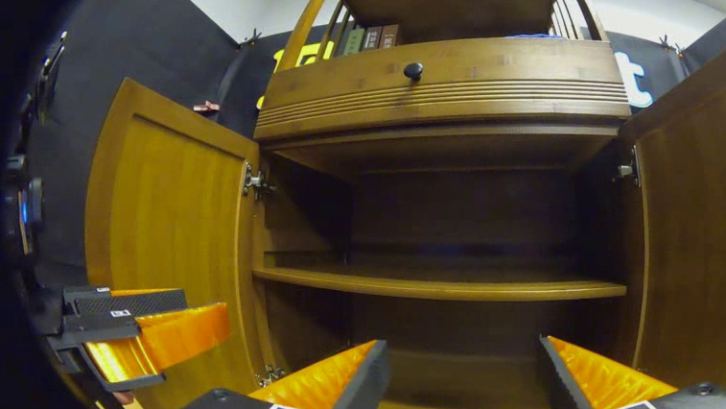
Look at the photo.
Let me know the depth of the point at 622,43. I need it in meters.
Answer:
0.73 meters
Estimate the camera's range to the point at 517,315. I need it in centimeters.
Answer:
60 centimeters
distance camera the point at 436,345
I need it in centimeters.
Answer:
65 centimeters
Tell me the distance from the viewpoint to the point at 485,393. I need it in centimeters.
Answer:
48 centimeters
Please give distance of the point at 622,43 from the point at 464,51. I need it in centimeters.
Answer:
104 centimeters
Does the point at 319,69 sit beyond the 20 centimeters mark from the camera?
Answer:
yes
